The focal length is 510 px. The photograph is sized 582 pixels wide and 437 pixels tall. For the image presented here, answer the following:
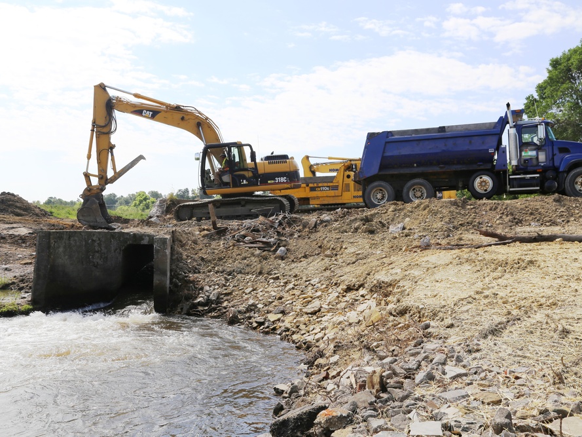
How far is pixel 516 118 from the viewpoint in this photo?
13671 mm

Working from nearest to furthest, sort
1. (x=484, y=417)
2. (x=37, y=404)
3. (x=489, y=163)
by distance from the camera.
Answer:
1. (x=484, y=417)
2. (x=37, y=404)
3. (x=489, y=163)

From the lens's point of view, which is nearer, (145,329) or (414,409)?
(414,409)

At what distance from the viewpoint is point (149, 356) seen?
6.11 meters

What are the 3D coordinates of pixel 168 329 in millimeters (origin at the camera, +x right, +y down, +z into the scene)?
(-1819, 1643, 7486)

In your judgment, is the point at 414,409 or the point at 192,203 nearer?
the point at 414,409

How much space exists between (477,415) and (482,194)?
1172 cm

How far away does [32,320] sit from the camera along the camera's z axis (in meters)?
7.95

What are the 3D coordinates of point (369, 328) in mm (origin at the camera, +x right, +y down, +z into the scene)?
(914, 1282, 5923)

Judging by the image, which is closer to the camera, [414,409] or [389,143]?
[414,409]

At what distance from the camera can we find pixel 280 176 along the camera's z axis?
1538cm

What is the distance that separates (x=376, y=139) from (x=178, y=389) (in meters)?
10.6

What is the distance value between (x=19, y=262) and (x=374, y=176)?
9250 mm

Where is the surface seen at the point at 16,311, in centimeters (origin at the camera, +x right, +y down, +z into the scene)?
(-448, 152, 817)

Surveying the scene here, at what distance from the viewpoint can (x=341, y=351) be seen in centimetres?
547

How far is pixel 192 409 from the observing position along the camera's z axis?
451cm

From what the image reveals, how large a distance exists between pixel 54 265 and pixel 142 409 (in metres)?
5.24

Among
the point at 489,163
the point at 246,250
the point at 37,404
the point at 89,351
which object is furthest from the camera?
the point at 489,163

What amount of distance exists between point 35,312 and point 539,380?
7729 millimetres

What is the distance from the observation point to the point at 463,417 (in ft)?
10.1

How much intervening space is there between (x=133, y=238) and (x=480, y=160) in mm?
9341

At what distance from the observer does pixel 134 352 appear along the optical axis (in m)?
6.26

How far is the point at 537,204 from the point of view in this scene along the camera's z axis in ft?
37.6
